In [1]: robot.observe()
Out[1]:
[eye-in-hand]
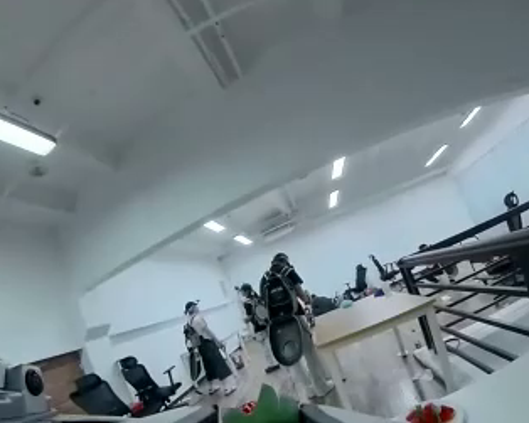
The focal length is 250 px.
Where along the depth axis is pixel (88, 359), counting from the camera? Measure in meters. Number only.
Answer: 2.42
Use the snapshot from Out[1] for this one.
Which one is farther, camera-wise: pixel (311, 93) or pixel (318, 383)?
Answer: pixel (311, 93)
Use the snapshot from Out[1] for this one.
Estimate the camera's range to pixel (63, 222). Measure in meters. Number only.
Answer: 3.04
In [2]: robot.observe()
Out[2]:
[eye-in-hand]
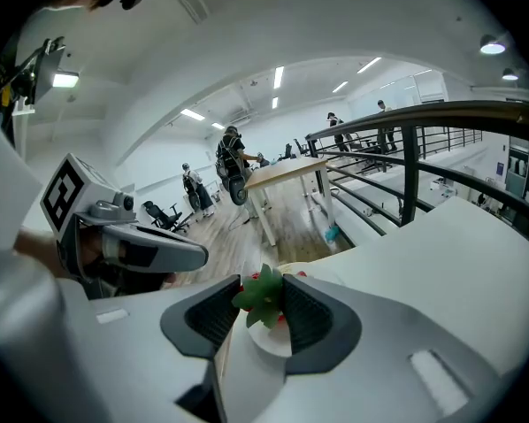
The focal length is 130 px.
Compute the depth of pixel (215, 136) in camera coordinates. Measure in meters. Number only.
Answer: 5.32
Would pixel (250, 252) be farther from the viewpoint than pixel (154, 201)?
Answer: No
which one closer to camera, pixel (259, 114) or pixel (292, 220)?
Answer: pixel (292, 220)
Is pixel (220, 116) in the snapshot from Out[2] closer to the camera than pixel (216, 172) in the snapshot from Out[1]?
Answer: No
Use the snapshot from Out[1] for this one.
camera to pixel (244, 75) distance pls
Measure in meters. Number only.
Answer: 2.80
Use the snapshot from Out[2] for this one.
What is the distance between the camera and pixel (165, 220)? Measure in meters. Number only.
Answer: 2.71
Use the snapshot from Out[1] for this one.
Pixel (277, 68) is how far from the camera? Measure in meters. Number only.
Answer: 2.74
